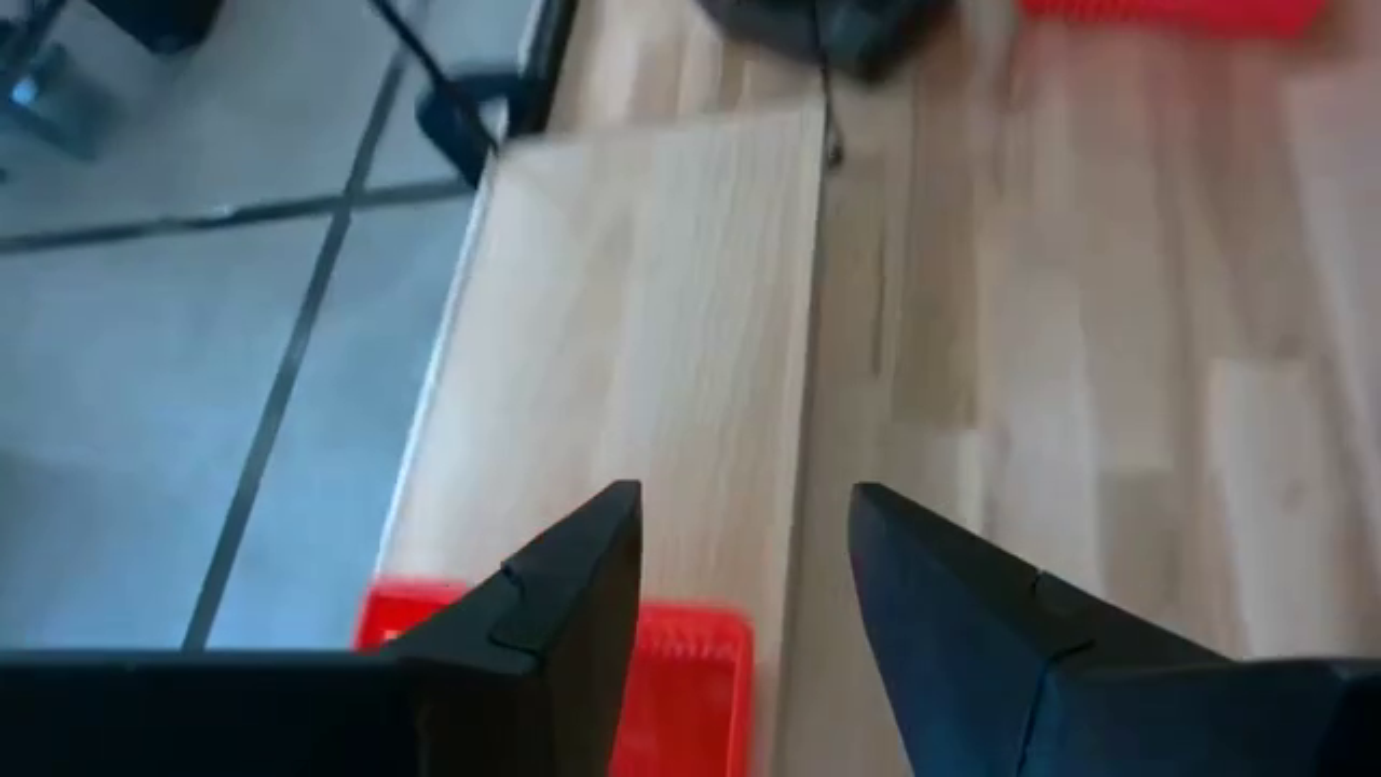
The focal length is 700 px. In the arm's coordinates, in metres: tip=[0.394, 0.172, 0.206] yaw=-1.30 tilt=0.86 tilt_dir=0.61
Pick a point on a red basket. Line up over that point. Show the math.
Red basket: pixel (682, 734)
Where the gripper would land: (909, 650)
Offset right in the picture ≈ -0.082 m
Offset up in the picture ≈ -0.031 m
Picture right, in the arm's axes = (cos(yaw), sin(yaw)) = (cos(-1.30), sin(-1.30)) = (0.267, -0.964)
Picture up, in the arm's axes = (-sin(yaw), cos(yaw)) = (0.964, 0.267)
Move = offset right × picture right + offset up × picture up = -0.082 × (0.267, -0.964) + (-0.031) × (0.964, 0.267) = (-0.052, 0.071) m
Target = tip + move = (0.394, 0.172) + (-0.052, 0.071) = (0.342, 0.243) m
Distance to move = √((-0.052)² + 0.071²) = 0.088 m
Lined up before the move (within 0.02 m)? 0.088 ≥ 0.02, so no
